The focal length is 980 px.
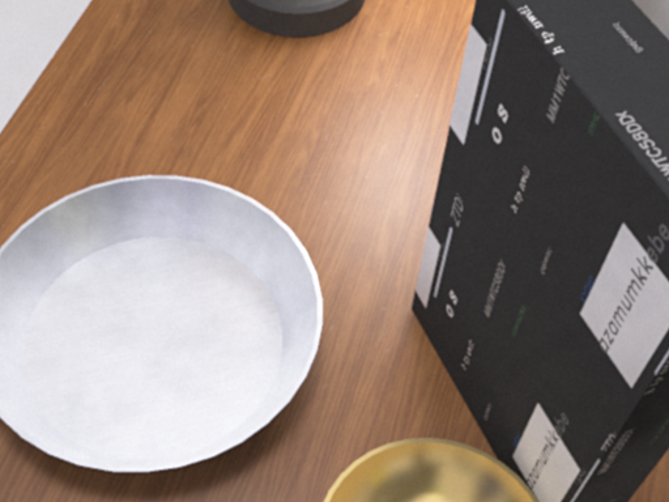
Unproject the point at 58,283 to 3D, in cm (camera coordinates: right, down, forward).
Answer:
(-20.6, 2.4, 71.7)

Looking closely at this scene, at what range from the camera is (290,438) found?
0.66 metres

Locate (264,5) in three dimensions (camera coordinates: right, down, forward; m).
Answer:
(-0.062, -0.217, 0.870)

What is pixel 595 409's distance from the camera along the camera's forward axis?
50.9cm

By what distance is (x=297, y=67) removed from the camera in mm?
872

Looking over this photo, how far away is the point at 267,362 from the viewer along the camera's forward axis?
0.69 m

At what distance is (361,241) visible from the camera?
0.76m

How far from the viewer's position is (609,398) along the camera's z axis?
0.49 m

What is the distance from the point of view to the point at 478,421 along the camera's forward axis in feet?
2.18

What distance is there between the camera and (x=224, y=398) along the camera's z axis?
667 millimetres

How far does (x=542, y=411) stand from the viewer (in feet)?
1.86
